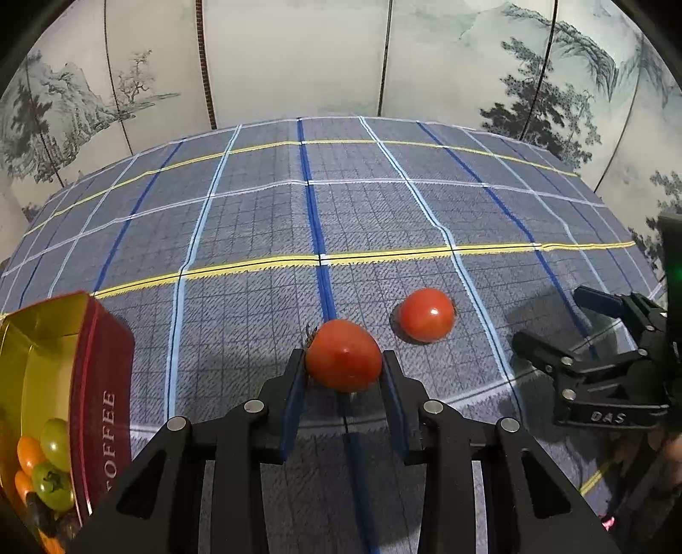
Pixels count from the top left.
Q1. Please report the distance between the lens and pixel (202,266). Measure in mm.
A1. About 175 mm.

Q2. Pixel (275,339) to pixel (160,211), how far, in mm?
A2. About 201 mm.

Q3. From where the camera sits, does pixel (217,269) lie nearer than pixel (160,211)?
A3. Yes.

Q4. What's the depth to pixel (395,400), in mm?
A4. About 80 mm.

